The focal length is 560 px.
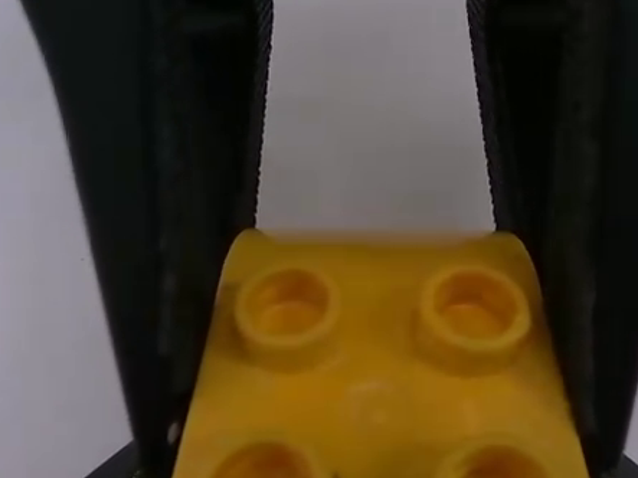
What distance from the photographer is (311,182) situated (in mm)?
146

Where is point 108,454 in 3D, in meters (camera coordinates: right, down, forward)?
(-0.038, 0.039, 0.104)

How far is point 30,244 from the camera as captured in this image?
0.14 metres

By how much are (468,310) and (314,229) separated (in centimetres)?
7.6

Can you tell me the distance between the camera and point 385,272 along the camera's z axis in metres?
0.07

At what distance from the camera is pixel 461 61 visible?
0.18 meters

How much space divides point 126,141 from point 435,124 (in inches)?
4.78

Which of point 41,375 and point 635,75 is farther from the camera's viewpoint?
point 41,375

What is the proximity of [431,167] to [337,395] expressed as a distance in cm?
10.1

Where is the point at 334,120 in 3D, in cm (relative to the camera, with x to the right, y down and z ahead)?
(0.5, -3.4, 16.1)

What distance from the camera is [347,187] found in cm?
14.5

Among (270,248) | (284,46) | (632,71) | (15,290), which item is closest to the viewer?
(632,71)

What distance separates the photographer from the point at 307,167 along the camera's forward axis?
149 mm

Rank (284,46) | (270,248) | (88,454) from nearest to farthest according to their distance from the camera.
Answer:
1. (270,248)
2. (88,454)
3. (284,46)

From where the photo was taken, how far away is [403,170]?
0.485 ft

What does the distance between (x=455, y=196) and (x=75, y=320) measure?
0.09m

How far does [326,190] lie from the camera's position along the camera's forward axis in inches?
5.67

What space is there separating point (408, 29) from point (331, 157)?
0.225ft

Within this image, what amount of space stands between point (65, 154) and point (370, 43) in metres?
0.10

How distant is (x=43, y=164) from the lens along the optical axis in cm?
15.4

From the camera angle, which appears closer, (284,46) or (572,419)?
(572,419)

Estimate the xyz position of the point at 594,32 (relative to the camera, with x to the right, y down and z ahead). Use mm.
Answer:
(25, -19, 49)

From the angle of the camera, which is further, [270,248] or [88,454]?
[88,454]
